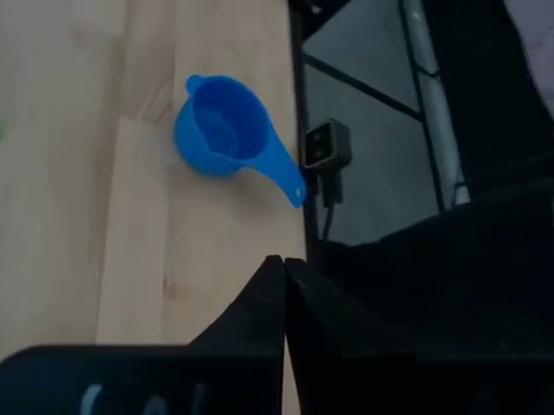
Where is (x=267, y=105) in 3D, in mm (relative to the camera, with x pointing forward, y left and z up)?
(416, 12, 113)

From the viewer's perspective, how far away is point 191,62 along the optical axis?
36.8 cm

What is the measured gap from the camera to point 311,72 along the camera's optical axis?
2.003 metres

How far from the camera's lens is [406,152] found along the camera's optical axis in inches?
92.98

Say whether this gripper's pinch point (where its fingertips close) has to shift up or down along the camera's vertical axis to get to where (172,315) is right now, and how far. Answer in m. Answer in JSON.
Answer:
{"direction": "down", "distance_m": 0.063}

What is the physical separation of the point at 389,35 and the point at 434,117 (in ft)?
2.188

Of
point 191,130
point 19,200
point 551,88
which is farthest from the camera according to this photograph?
point 551,88

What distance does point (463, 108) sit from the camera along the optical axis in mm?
2667

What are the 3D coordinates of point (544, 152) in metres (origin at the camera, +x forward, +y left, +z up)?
(2.193, -1.500, 0.308)

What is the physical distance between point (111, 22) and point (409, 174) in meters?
2.177

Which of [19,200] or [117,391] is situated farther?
[19,200]

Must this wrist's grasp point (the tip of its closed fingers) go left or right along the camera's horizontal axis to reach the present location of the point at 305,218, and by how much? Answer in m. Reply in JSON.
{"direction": "right", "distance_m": 0.026}

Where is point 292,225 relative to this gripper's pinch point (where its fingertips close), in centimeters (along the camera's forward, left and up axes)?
(27.7, -1.2, 0.2)

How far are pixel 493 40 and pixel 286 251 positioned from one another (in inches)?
115.18

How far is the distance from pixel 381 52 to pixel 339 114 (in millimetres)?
835

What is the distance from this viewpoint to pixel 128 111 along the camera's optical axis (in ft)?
1.021

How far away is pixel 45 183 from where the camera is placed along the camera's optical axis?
10.02 inches

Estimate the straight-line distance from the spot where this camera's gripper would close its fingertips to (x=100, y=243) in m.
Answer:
0.205

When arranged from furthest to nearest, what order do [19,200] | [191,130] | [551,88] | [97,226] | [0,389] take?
[551,88] > [191,130] > [97,226] > [19,200] > [0,389]

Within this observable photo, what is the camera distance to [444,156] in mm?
2599

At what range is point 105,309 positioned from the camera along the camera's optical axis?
25.5cm

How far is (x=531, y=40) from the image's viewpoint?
7.934ft

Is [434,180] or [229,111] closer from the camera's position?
[229,111]

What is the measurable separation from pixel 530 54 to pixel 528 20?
0.265 m

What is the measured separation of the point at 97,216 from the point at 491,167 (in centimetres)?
262.5

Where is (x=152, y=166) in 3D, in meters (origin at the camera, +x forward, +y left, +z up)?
(0.310, 0.105, 0.035)

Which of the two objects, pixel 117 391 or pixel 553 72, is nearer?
pixel 117 391
